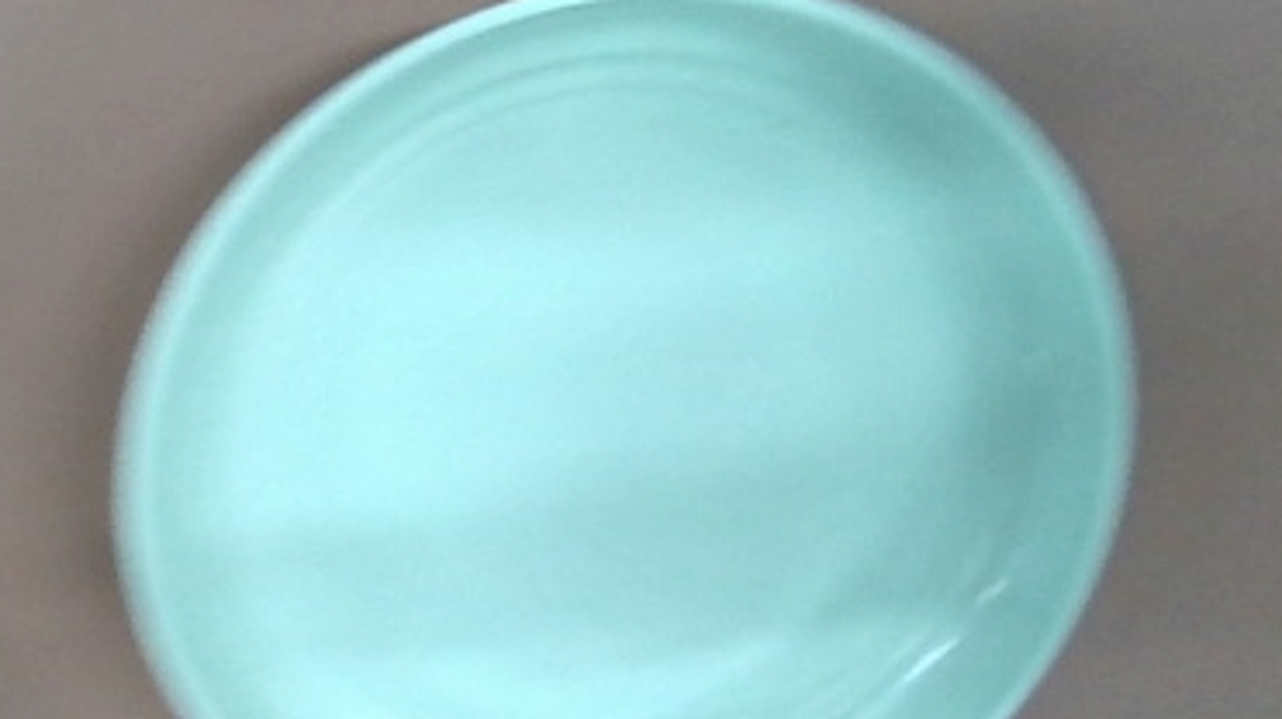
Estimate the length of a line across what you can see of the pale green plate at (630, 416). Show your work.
Physical size ≈ 19.8 cm
Edges: (131, 612), (1114, 284)
Size in pixels = √((1114 − 131)² + (612 − 284)²) = 1036 px
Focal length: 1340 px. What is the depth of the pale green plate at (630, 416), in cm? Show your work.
Distance from the camera = focal length × physical size ÷ size in pixels = 1340 × 19.8 ÷ 1036 = 25.6 cm
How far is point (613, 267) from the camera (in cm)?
26.6
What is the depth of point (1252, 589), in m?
0.312
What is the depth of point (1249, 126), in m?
0.270
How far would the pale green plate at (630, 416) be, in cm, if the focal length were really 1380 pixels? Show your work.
Distance from the camera = focal length × physical size ÷ size in pixels = 1380 × 19.8 ÷ 1036 = 26.4 cm
